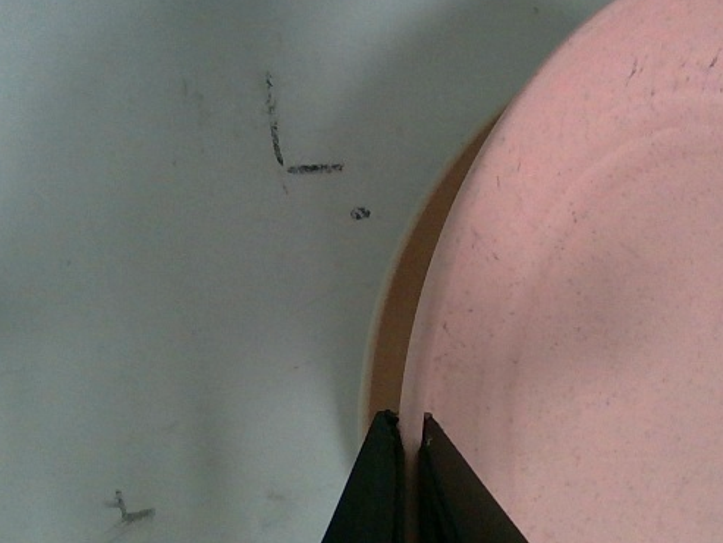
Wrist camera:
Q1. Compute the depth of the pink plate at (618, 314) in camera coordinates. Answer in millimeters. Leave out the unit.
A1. 142

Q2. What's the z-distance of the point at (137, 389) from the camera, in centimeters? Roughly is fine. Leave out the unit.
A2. 16

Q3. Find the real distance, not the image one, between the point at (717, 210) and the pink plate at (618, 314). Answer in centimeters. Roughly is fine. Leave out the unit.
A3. 5

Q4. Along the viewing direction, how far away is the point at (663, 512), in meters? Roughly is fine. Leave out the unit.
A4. 0.14

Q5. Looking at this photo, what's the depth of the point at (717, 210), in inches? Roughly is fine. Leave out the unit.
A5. 6

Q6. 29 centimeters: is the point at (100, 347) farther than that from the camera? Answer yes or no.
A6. No.

